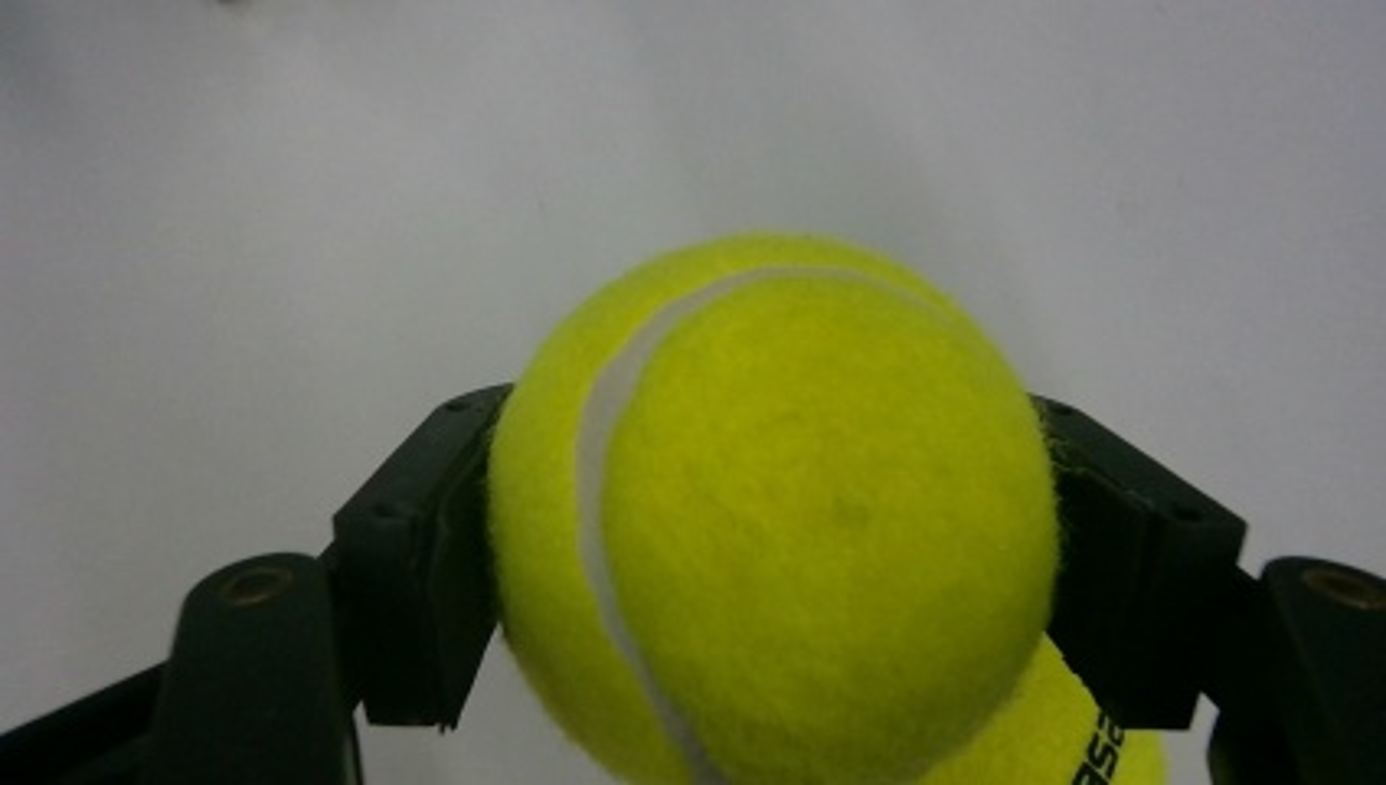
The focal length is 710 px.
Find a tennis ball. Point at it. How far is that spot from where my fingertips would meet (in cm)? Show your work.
Where the fingertips would meet: pixel (748, 433), depth ≈ 11.2 cm
Tennis ball: pixel (776, 521), depth ≈ 6.4 cm
Forward = object depth - fingertip depth = 6.4 - 11.2 = -4.8 cm
Right of the fingertips ≈ -0.1 cm
Down from the fingertips ≈ 0.5 cm
Distance = √(forward² + right² + down²) = √((-4.8)² + (-0.1)² + 0.5²) = 4.8 cm
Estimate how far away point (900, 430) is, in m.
0.067
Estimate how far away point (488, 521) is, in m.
0.078
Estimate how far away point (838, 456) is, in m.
0.066
